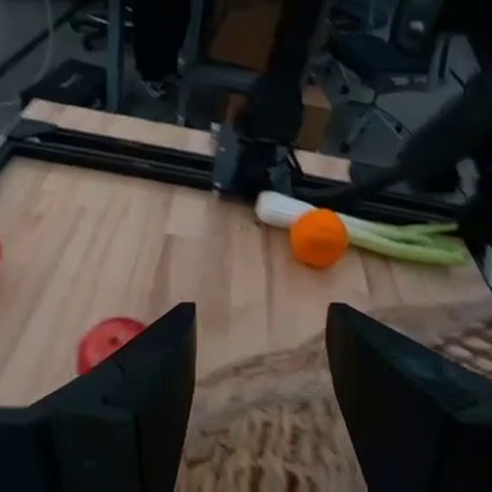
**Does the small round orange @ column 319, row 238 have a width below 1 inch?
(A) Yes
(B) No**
B

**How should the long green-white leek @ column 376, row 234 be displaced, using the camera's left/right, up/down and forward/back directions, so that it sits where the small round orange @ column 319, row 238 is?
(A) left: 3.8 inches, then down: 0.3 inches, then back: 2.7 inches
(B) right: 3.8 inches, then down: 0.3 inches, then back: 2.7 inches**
A

